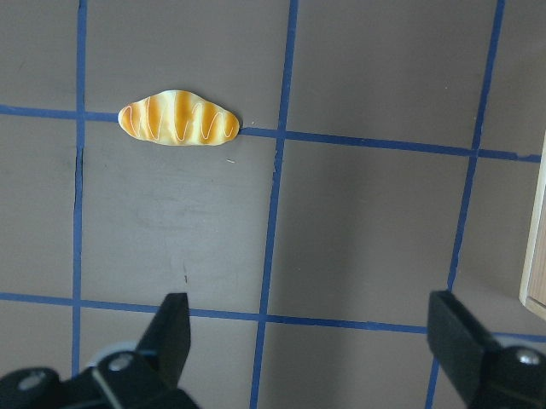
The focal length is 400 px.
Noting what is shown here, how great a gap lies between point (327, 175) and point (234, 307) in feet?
0.677

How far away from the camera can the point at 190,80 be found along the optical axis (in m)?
0.465

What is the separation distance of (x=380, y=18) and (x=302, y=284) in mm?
332

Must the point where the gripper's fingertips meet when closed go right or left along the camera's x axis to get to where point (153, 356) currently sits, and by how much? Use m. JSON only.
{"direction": "left", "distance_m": 0.046}

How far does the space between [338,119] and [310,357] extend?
309 mm

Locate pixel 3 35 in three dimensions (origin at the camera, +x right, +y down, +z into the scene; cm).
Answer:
(-31.5, -19.2, 45.3)

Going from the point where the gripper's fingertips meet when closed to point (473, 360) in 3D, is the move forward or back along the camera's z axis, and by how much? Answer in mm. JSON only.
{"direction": "back", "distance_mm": 49}

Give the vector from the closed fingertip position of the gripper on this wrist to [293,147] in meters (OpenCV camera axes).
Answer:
(0.004, -0.105, 0.321)

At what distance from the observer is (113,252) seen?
0.498 m

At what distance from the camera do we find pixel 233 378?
0.530 m

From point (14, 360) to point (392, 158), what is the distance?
0.551m

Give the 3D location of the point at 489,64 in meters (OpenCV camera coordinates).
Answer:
(0.246, -0.164, 0.469)

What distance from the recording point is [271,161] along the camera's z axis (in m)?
0.483

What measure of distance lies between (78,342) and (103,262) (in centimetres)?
11.6

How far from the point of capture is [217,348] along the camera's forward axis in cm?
52.2

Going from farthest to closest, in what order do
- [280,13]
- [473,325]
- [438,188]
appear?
[438,188] > [280,13] > [473,325]

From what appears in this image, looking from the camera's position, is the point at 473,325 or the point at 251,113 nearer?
the point at 473,325

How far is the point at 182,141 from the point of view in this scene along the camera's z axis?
44.9cm

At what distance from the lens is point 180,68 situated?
462mm

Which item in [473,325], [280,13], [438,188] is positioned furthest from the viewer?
[438,188]

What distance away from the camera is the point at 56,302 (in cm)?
50.7

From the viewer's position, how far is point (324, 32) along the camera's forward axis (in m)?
0.459

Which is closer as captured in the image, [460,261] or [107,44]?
[107,44]

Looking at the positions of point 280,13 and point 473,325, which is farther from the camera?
point 280,13

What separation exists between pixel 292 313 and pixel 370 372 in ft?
0.446

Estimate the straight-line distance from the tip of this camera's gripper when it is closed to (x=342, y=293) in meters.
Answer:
0.369

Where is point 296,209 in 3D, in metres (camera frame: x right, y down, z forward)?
(0.020, 0.007, 0.493)
